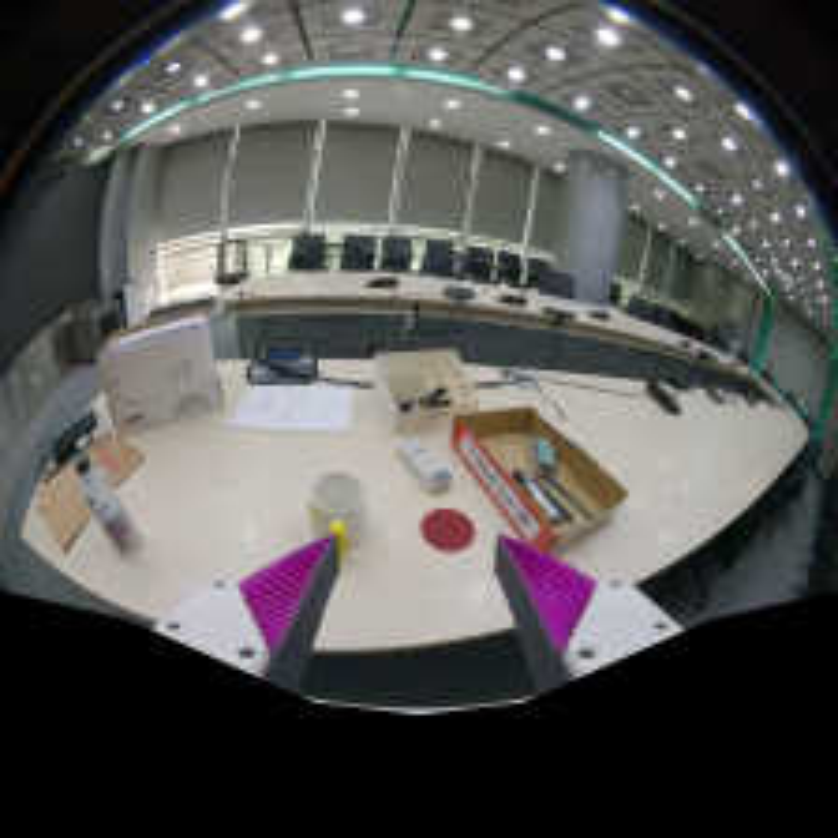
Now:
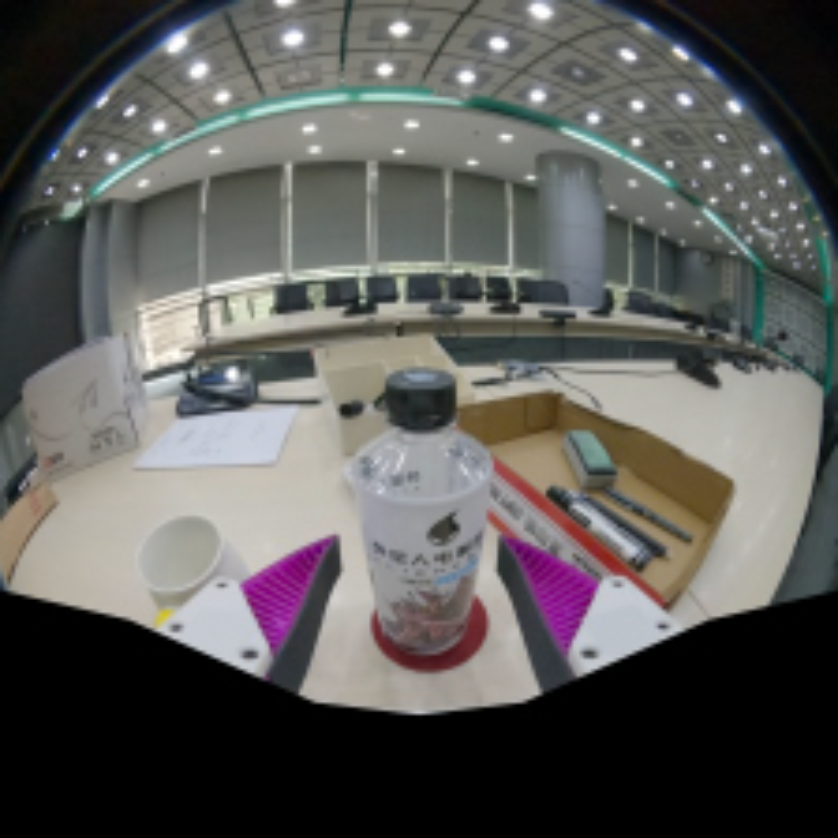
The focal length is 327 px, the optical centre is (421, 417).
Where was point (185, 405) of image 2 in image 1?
[257, 375]
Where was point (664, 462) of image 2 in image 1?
[588, 468]
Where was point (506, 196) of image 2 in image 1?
[533, 179]
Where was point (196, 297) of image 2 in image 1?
[215, 239]
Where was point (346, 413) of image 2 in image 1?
[404, 409]
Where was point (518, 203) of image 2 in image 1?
[542, 188]
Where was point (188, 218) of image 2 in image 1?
[216, 163]
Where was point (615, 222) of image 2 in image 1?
[635, 222]
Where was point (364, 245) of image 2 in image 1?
[386, 206]
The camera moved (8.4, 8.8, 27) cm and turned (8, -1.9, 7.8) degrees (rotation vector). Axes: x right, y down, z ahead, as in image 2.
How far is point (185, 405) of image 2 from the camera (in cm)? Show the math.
Same point in image 1: (257, 375)
Lens distortion: too large to triangulate
Depth ≈ 58.8 cm
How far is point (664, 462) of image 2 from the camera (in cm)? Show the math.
Same point in image 1: (588, 468)
Lens distortion: too large to triangulate
Depth ≈ 32.8 cm
